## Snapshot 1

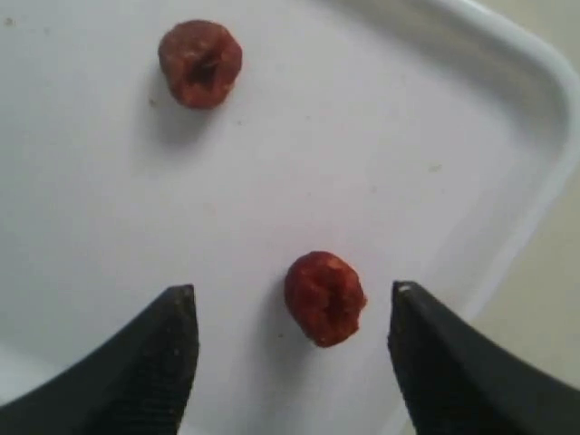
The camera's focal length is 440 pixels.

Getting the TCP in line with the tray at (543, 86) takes 3.1 inches right and 2.1 inches up.
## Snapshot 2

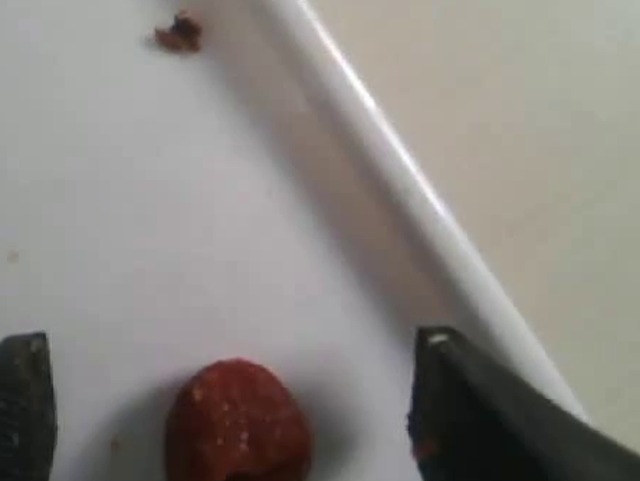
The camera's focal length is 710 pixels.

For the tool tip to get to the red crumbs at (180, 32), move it 0.4 inches left, 2.1 inches up and 1.2 inches forward.
